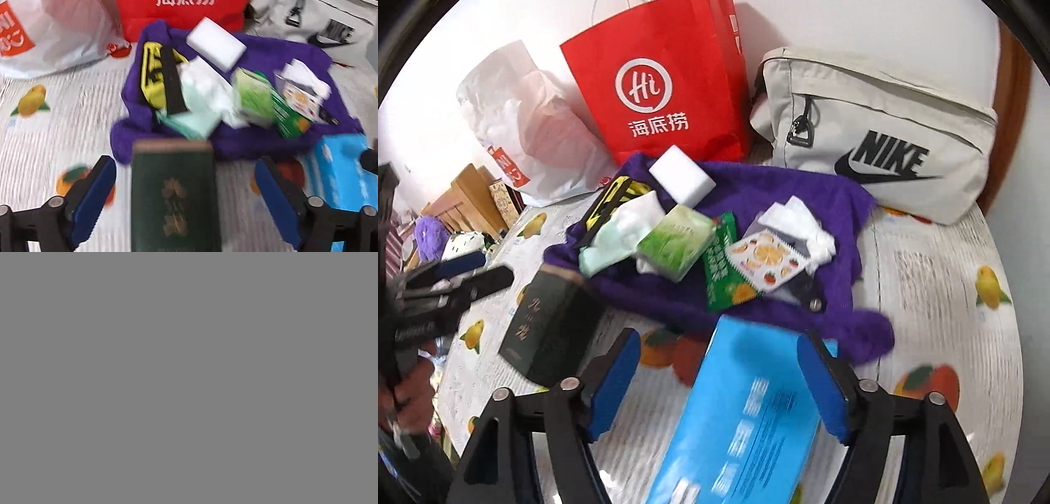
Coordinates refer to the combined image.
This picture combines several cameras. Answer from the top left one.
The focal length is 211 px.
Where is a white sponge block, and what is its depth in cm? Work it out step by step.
Position in the image: (217, 43)
Endpoints: (193, 28), (237, 61)
Size in the image = √((237 - 193)² + (61 - 28)²) = 55 px
Real size ≈ 8.5 cm
Depth = focal length · real size / size in the image = 211 · 8.5 / 55 = 32.6 cm
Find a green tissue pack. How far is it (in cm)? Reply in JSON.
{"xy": [252, 93], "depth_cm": 25.6}
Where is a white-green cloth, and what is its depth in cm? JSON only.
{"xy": [197, 97], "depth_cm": 25.2}
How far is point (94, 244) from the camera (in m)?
0.184
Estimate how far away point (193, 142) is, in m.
0.202
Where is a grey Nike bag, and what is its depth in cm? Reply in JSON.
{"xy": [316, 8], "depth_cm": 31.1}
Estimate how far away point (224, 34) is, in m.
0.314
